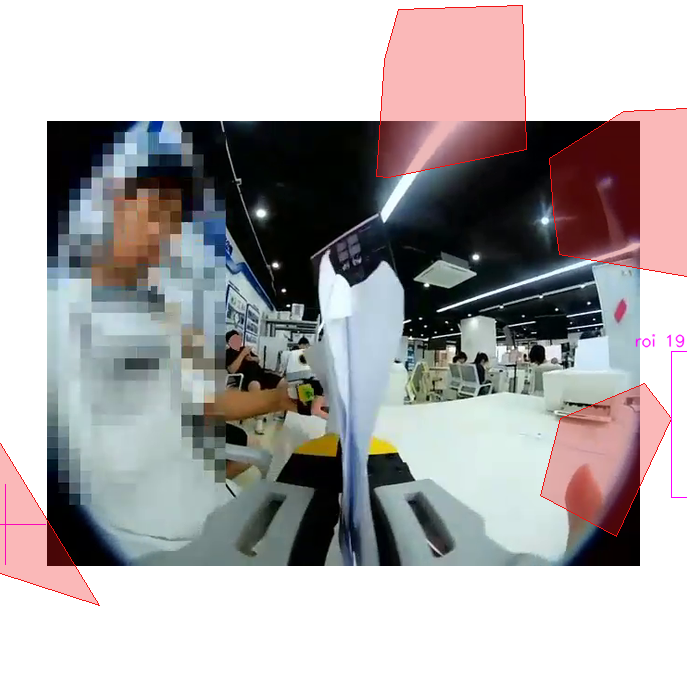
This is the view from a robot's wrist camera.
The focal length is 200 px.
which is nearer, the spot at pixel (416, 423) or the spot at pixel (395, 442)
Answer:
The spot at pixel (395, 442).
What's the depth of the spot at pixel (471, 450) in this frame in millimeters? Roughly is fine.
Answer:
297 mm.
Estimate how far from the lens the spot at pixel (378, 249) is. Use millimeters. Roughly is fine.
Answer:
792 mm.
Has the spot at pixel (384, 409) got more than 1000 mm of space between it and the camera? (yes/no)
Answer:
No.
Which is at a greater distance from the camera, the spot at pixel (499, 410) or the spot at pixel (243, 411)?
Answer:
The spot at pixel (499, 410).
